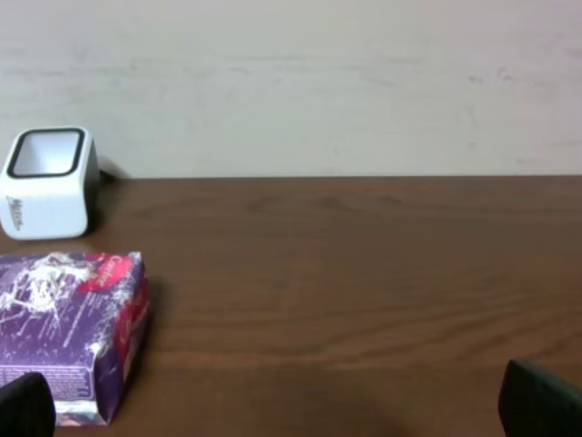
the purple box at (45, 318) distance (gripper tips) (centimetres): 22.6
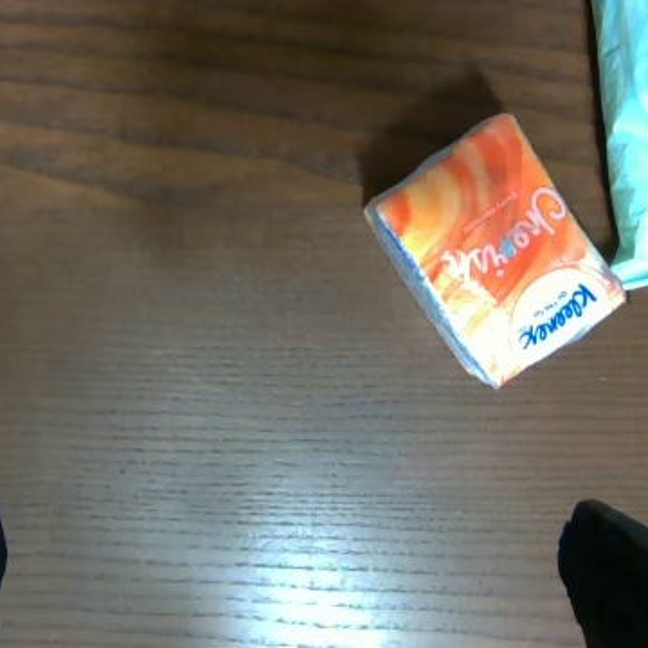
the orange Kleenex pack at (515, 287) distance (gripper tips) (centimetres): 12.2
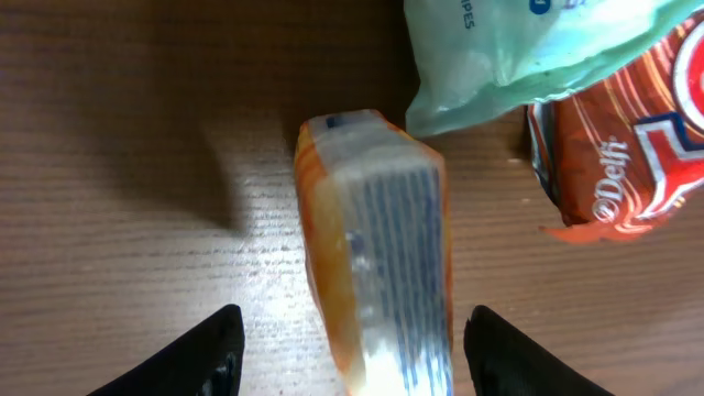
the red wafer packet at (619, 135) distance (gripper tips) (centimetres): 9.2
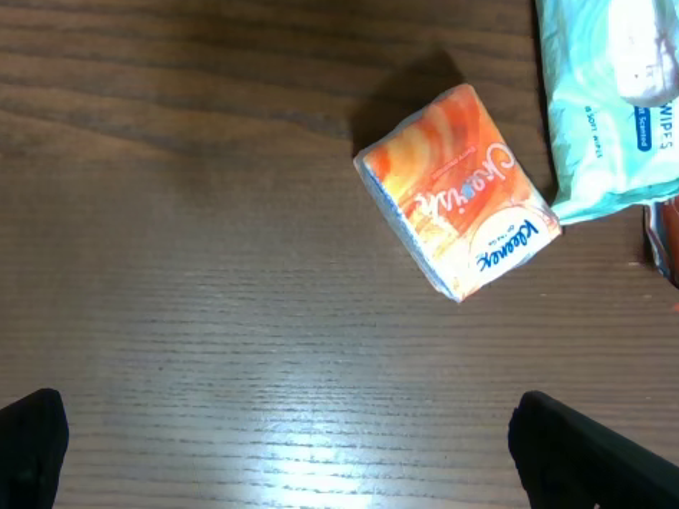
the teal wipes pack at (633, 152) distance (gripper tips) (centimetres): 17.6
